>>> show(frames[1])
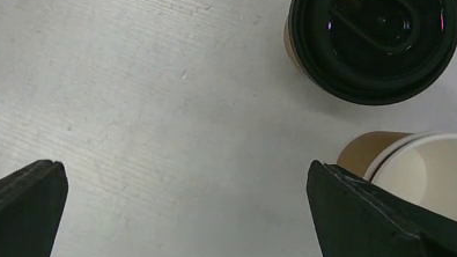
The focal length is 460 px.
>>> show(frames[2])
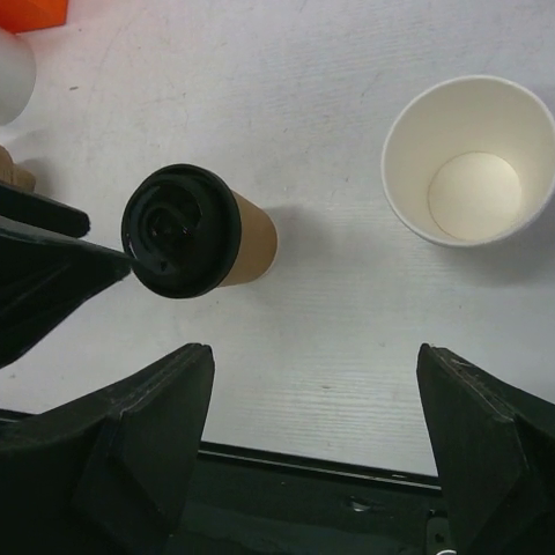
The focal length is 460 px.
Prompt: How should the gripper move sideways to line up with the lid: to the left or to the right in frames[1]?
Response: right

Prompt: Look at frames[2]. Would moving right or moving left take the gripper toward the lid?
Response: left

